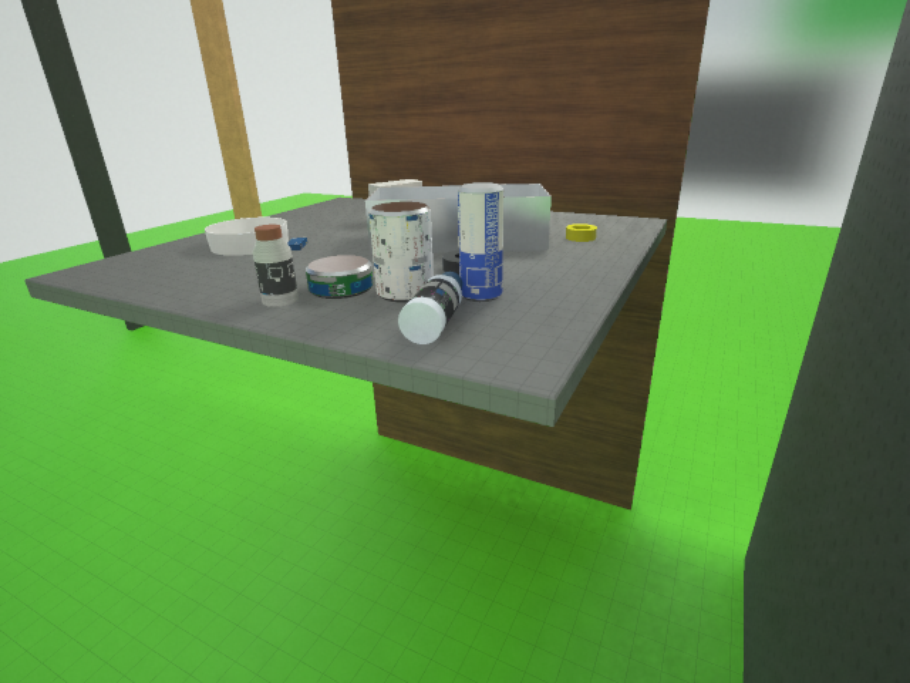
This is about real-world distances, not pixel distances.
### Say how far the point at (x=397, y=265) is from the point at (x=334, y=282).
Approximately 0.087m

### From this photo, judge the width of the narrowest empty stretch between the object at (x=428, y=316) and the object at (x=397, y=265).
Approximately 0.016m

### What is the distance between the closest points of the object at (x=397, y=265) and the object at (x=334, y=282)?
Approximately 0.011m

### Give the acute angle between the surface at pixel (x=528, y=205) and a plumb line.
Approximately 0°

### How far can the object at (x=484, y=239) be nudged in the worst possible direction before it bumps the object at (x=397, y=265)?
Approximately 0.035m

